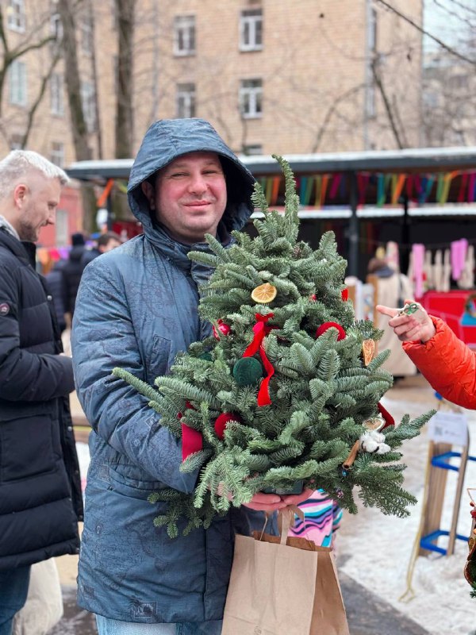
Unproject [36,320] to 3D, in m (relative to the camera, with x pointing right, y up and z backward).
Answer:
(-0.74, -0.01, -2.83)

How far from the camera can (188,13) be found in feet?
89.4

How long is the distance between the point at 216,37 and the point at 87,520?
90.8ft

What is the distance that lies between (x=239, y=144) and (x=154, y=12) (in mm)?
8938

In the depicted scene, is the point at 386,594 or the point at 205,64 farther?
the point at 205,64

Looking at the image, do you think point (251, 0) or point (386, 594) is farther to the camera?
point (251, 0)

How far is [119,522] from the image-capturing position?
194 cm

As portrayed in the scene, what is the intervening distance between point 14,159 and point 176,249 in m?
1.20

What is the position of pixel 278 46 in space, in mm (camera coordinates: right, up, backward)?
(1457, 9660, -27250)

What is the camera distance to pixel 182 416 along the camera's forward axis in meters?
1.74

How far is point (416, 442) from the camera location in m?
7.41

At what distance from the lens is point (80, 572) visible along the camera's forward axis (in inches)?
80.7

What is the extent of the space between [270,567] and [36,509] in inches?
46.2

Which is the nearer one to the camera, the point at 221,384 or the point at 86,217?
the point at 221,384

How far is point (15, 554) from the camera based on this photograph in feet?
8.61

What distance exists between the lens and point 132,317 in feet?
6.46

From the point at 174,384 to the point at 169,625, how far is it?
2.37 feet

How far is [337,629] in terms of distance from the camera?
1810 millimetres

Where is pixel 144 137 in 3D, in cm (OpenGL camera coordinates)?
(-26, 50, -212)

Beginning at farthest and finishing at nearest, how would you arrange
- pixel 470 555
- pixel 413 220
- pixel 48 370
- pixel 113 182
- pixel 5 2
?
pixel 5 2
pixel 413 220
pixel 113 182
pixel 48 370
pixel 470 555

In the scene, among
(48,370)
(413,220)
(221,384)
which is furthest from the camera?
(413,220)

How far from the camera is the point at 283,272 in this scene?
1.73 m

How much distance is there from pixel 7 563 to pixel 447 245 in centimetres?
1141
